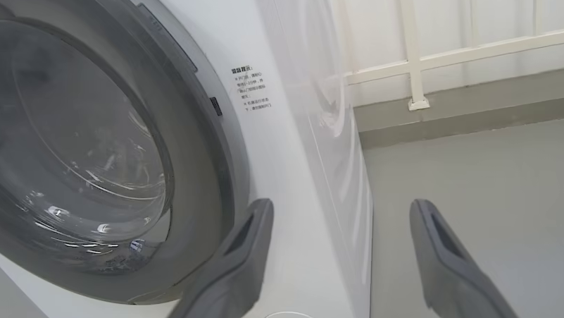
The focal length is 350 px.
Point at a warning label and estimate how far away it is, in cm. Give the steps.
Pixel: (248, 78)
Opposite edges: (245, 65), (257, 110)
Size in pixels = √((257 - 245)² + (110 - 65)²) = 47 px
Physical size ≈ 4.3 cm
Depth = focal length · physical size / size in pixels = 350 · 4.3 / 47 = 32.0 cm
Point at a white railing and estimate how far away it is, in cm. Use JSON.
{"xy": [413, 63], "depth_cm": 102.7}
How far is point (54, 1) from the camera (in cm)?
27.7
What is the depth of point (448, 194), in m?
0.798
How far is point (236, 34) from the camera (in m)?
0.305
